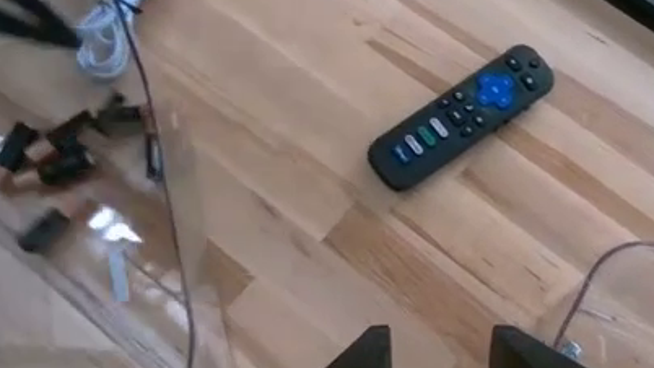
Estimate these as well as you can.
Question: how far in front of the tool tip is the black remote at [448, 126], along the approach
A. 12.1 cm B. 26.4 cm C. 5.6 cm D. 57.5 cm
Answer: B

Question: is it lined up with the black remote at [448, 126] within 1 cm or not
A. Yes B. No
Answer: B

